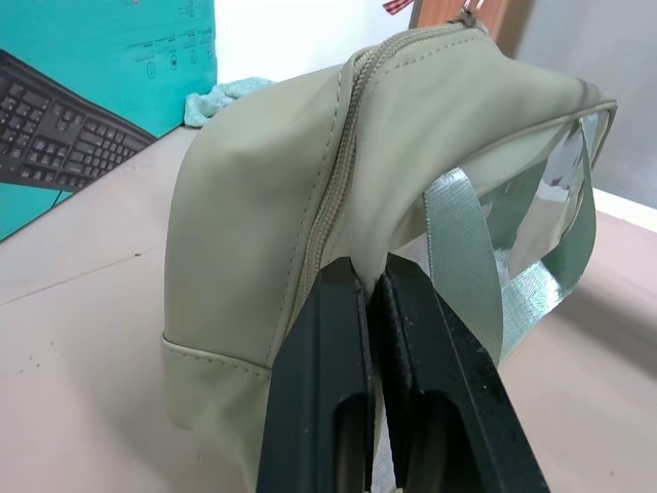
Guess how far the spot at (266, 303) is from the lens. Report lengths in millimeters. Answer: approximately 119 mm
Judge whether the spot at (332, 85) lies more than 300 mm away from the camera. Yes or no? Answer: no
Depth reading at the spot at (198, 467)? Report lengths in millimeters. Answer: approximately 178 mm
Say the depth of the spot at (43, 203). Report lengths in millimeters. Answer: approximately 319 mm
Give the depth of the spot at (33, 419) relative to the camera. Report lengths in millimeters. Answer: approximately 186 mm
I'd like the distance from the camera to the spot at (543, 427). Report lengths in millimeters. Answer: approximately 222 mm
